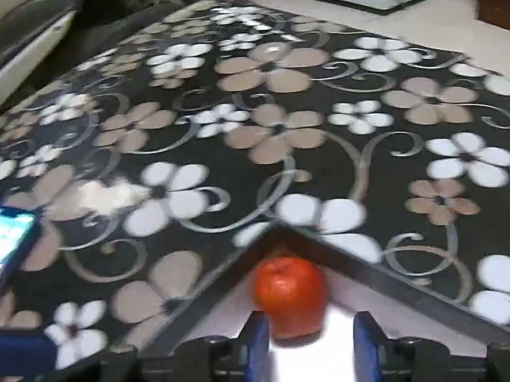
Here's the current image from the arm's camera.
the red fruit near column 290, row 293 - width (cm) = 3
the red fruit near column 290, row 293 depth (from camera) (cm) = 17
